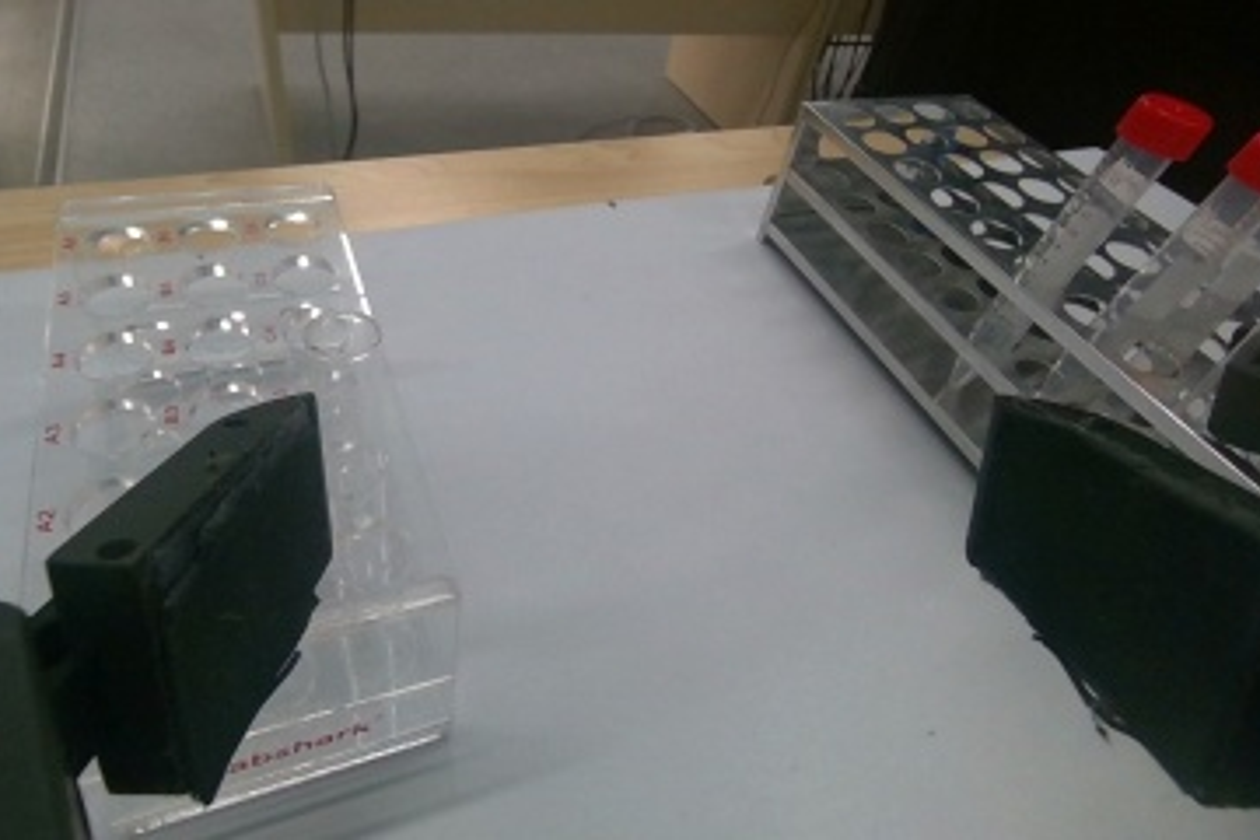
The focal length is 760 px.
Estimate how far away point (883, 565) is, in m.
0.26
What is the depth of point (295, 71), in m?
1.83
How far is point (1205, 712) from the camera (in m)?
0.07
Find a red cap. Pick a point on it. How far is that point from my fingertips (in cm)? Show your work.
Where the fingertips would meet: pixel (637, 433), depth: about 11.2 cm
Red cap: pixel (1167, 127), depth: about 22.1 cm
Ahead = object depth - fingertip depth = 22.1 - 11.2 = 10.9 cm
Right of the fingertips: about 16.5 cm
Down from the fingertips: about -8.8 cm
Distance = sqrt(ahead^2 + right^2 + down^2) = sqrt(10.9^2 + 16.5^2 + (-8.8)^2) = 21.6 cm
